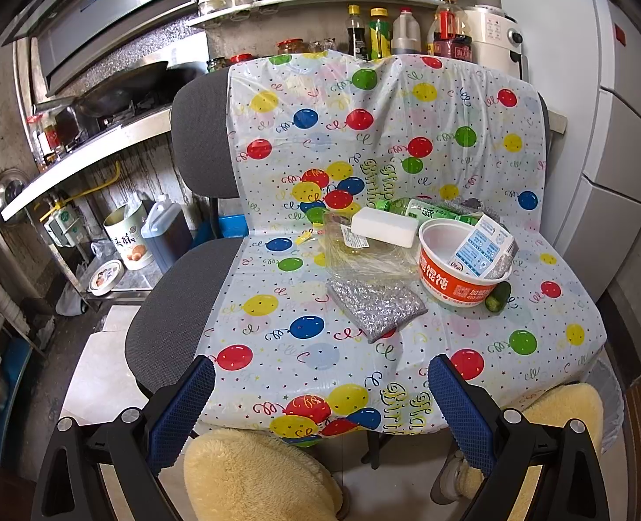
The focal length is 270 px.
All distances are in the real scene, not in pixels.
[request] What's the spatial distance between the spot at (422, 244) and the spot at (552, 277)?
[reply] 31.5 centimetres
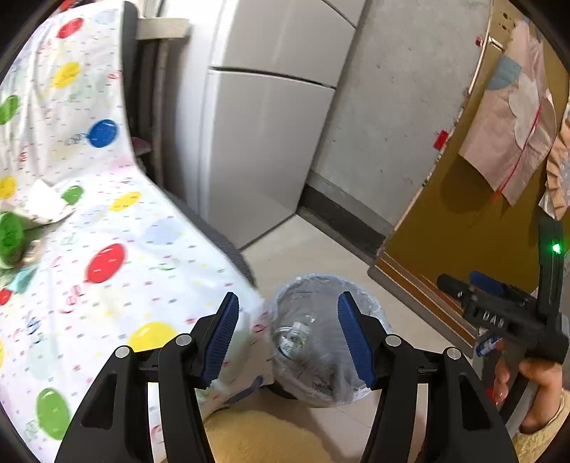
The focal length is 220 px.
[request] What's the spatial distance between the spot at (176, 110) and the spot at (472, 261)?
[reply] 109.3 centimetres
